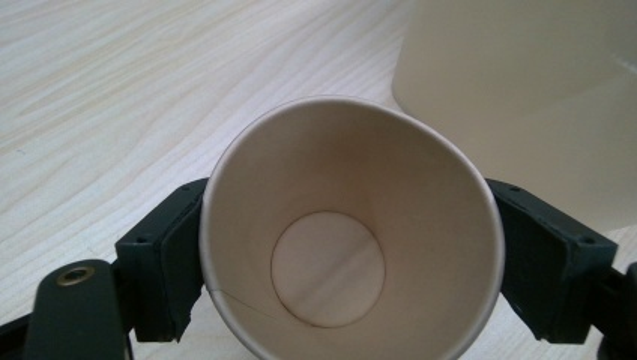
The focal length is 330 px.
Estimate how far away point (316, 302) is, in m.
0.135
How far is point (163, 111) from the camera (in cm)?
19.7
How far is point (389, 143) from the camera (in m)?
0.094
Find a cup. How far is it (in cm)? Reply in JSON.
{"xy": [352, 240], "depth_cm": 15.0}
